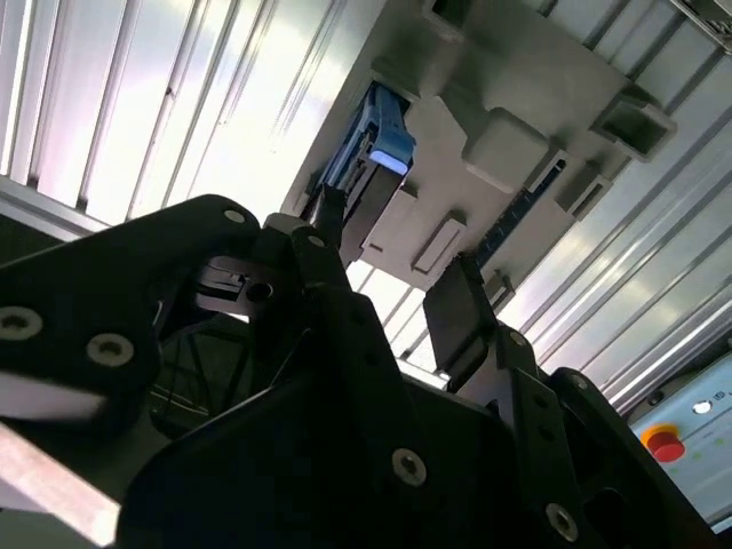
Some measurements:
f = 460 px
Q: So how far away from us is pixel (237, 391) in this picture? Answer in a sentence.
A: Pixel (237, 391) lies at roughly 1403 mm from the camera.
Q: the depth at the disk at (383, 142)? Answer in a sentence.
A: The disk at (383, 142) has a depth from the camera of 184 mm.
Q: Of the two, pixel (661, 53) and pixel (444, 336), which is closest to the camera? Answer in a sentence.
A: When pixel (661, 53) and pixel (444, 336) are compared by distance to the camera, the closer is pixel (444, 336).
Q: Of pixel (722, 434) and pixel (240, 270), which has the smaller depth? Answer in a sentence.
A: Out of pixel (722, 434) and pixel (240, 270), closest to the camera is pixel (240, 270).
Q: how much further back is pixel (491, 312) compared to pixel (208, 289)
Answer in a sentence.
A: In this image, pixel (491, 312) is behind pixel (208, 289) by roughly 28 mm.
